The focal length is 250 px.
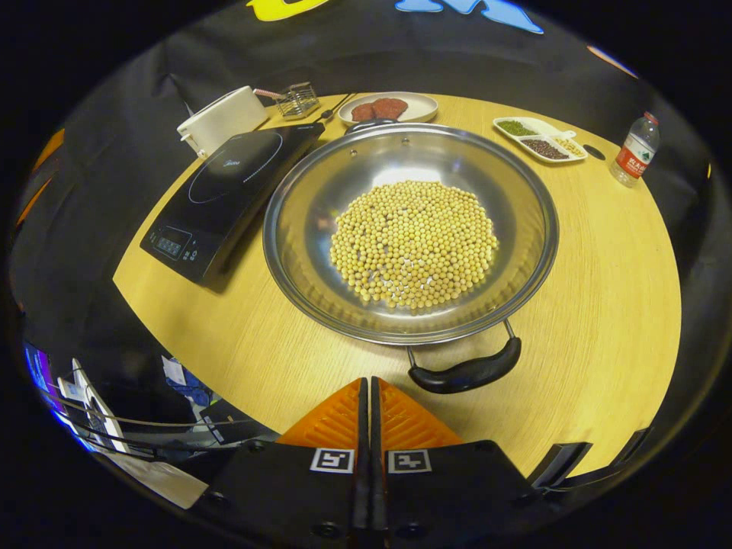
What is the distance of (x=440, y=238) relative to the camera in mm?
245

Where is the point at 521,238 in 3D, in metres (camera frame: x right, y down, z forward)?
(0.146, -0.040, 0.195)

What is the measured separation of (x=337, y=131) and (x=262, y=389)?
525 millimetres

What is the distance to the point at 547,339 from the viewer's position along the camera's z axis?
0.186 m

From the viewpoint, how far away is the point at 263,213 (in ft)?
1.145

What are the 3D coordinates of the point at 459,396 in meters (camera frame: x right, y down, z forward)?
(0.085, 0.127, 0.187)

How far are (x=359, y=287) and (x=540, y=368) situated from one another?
0.677 feet

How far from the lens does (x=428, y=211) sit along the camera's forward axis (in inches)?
10.34

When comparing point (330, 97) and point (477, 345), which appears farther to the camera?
point (330, 97)

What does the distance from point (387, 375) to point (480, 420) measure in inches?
4.13

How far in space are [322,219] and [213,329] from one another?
21.9cm

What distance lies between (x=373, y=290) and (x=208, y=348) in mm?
240

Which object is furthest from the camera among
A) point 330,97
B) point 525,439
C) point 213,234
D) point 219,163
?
point 330,97

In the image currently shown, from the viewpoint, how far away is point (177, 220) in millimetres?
306

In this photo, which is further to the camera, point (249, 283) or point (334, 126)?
point (334, 126)

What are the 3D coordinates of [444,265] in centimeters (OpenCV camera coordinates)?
(7.7, -1.0, 23.1)

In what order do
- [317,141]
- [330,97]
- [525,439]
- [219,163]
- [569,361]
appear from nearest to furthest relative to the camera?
1. [525,439]
2. [569,361]
3. [219,163]
4. [317,141]
5. [330,97]

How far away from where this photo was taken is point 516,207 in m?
0.206

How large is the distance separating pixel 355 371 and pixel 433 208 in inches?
8.48

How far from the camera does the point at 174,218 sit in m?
0.311

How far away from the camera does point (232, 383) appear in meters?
0.239

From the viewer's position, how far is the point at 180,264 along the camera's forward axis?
0.847 ft

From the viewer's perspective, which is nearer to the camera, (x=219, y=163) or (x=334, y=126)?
(x=219, y=163)
